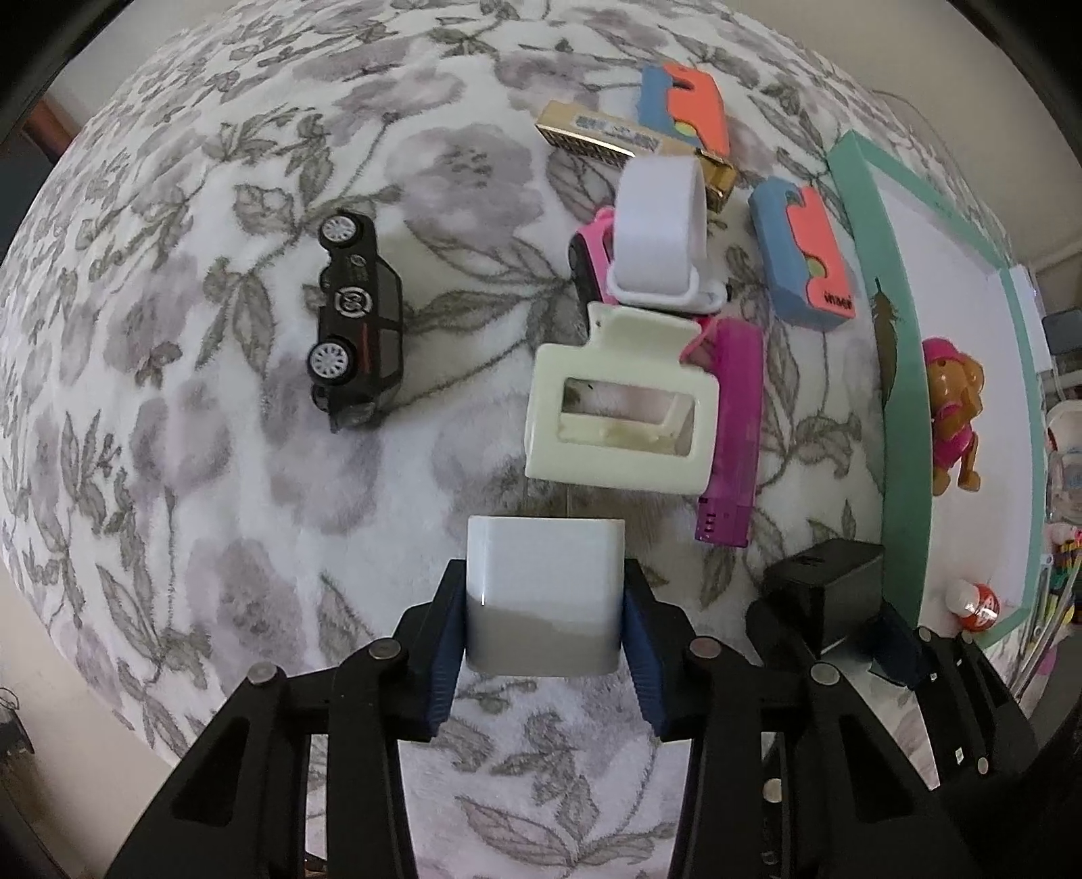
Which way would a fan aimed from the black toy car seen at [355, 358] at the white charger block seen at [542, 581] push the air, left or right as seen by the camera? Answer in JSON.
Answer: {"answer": "right"}
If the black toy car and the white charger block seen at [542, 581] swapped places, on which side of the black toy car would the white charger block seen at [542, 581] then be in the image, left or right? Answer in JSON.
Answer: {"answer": "left"}
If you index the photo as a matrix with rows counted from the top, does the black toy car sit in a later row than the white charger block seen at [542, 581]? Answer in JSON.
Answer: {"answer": "no"}
